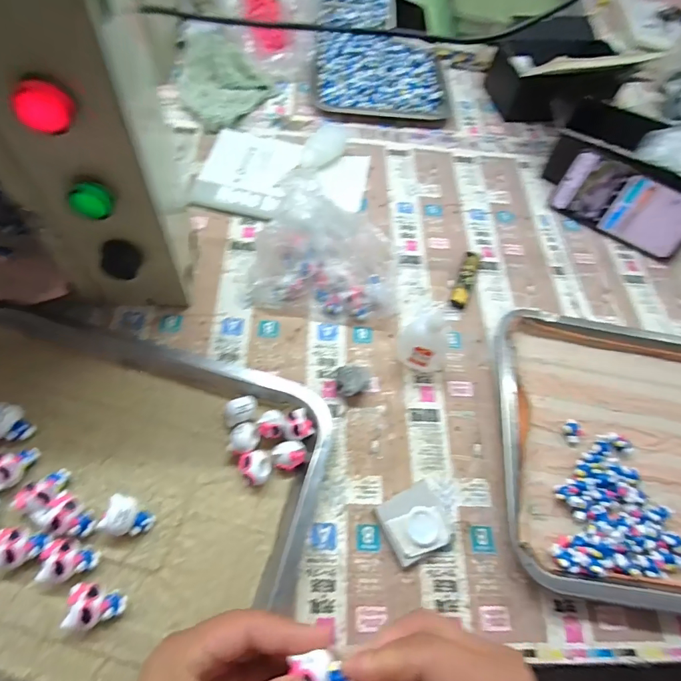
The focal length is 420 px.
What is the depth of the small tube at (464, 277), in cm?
48.8
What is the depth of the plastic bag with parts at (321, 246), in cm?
42.9
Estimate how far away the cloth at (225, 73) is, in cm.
60.1
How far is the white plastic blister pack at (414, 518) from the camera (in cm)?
34.7
